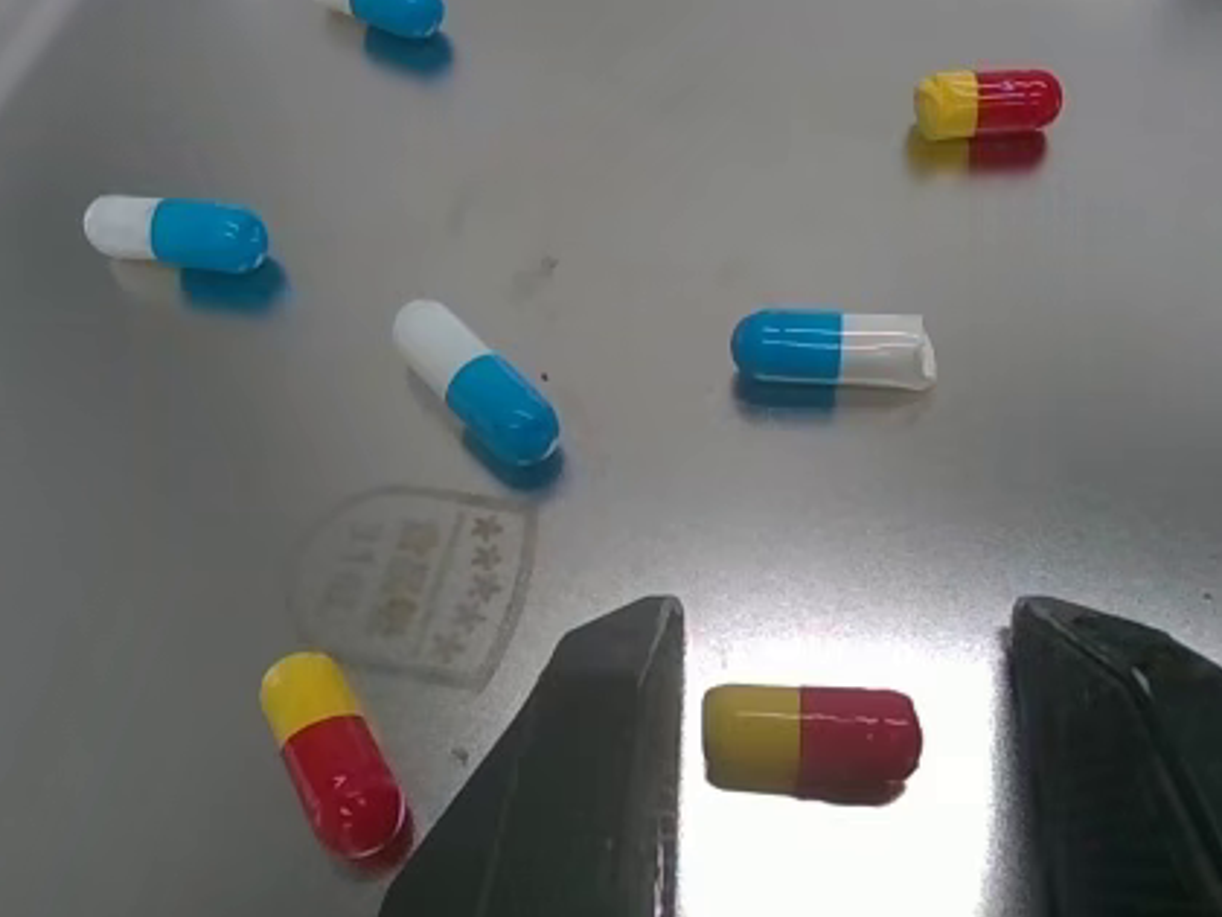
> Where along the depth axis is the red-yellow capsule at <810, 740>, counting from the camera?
~98mm.
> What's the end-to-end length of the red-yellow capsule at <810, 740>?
~19mm.
